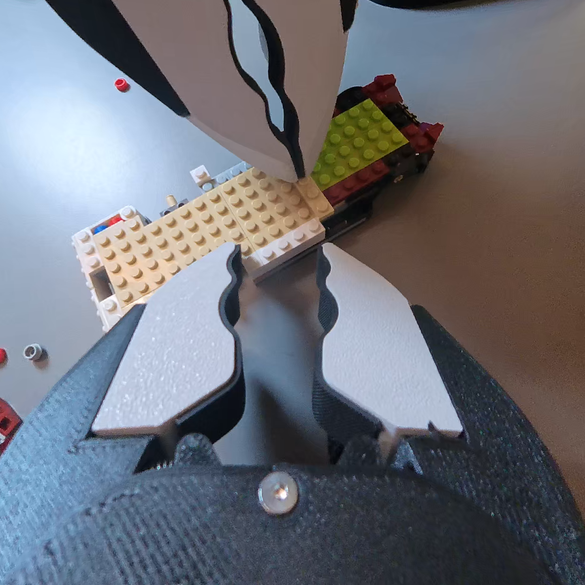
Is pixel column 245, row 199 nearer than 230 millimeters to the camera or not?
Yes.
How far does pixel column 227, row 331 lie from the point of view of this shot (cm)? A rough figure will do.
The depth is 8 centimeters.
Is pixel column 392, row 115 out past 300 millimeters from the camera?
No.
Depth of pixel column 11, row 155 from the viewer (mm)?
It's about 194 millimeters away.
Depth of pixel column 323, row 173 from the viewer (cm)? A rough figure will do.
15 centimeters from the camera.
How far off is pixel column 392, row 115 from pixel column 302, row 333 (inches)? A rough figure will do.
The distance is about 5 inches.
